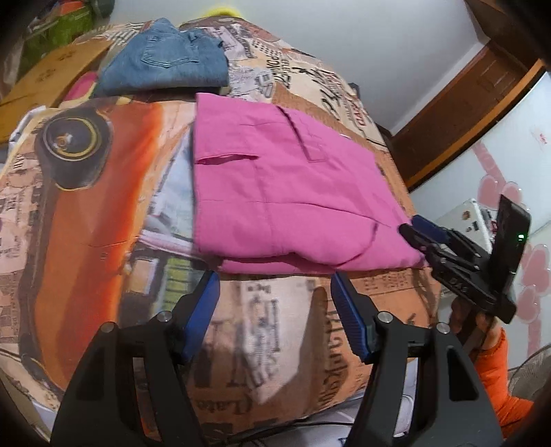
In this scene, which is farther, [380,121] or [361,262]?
[380,121]

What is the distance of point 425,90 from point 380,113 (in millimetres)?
647

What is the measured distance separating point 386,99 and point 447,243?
2189 millimetres

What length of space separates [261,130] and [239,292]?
150mm

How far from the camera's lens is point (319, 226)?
138mm

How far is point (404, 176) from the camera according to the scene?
6.362ft

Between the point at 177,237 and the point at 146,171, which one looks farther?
the point at 146,171

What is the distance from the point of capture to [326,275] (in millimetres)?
139

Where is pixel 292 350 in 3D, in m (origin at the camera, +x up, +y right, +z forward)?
(-0.074, 0.009, 0.105)

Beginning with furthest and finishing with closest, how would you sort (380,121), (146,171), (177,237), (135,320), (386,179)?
(380,121)
(386,179)
(146,171)
(177,237)
(135,320)

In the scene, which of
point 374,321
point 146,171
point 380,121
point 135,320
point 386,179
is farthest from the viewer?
point 380,121

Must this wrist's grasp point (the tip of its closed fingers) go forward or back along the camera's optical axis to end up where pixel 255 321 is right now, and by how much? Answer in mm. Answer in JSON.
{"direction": "back", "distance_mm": 21}

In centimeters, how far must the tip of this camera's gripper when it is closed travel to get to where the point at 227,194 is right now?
6.0

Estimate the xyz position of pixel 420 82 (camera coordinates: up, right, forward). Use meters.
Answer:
(1.438, 1.479, 1.435)

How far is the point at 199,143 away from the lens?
151mm

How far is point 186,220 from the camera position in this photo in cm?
14.2

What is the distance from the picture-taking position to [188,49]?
0.271 metres

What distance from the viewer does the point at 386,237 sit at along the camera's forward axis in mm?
168

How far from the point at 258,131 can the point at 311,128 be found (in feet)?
0.236

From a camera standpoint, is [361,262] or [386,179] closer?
[361,262]

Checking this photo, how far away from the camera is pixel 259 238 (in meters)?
0.118

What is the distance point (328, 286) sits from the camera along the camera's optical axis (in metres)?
0.135

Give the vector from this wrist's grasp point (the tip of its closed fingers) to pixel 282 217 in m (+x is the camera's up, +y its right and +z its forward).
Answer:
(0.037, 0.004, 0.000)

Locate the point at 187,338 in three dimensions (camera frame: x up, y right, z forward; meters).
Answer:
(-0.041, -0.031, 0.062)

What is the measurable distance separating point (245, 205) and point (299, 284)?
0.198 ft

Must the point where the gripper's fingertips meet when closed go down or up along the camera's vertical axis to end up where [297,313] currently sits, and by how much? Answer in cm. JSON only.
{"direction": "down", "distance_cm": 2.0}

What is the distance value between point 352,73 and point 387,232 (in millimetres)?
1922
